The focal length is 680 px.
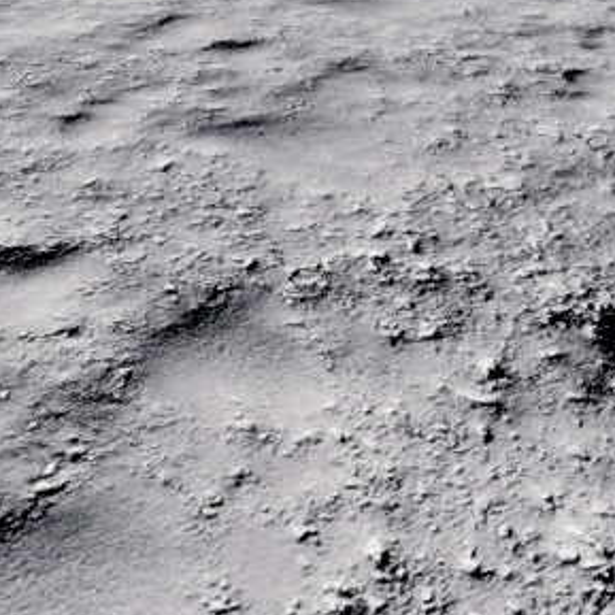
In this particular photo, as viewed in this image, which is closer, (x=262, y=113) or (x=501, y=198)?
(x=501, y=198)

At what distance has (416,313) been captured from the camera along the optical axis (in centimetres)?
385

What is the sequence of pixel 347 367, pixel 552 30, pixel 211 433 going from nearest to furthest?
pixel 211 433, pixel 347 367, pixel 552 30

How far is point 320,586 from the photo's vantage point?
2.38 metres

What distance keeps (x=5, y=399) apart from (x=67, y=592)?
104cm

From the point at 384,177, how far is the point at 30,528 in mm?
3588

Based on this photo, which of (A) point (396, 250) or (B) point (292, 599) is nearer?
(B) point (292, 599)

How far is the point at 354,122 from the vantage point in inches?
230

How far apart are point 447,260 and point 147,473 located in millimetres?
2401

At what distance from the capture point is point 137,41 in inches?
275

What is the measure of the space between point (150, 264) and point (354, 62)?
397cm

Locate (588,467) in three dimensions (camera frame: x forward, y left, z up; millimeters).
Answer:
(3102, -1173, -706)

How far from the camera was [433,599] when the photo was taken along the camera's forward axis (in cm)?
243

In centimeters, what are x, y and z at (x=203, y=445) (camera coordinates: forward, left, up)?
(282, 46, -60)

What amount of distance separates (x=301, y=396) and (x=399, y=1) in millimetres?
7504

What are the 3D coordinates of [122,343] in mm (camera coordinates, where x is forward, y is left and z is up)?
(3276, 931, -188)

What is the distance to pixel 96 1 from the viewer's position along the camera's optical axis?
8.00 meters

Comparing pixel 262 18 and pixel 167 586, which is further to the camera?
pixel 262 18

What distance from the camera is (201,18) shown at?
306 inches

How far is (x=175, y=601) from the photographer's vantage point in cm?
223

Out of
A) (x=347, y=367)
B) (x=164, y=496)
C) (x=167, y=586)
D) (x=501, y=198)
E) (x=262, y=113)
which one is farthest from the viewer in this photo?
(x=262, y=113)

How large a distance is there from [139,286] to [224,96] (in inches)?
113

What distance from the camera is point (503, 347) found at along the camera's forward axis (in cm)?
371
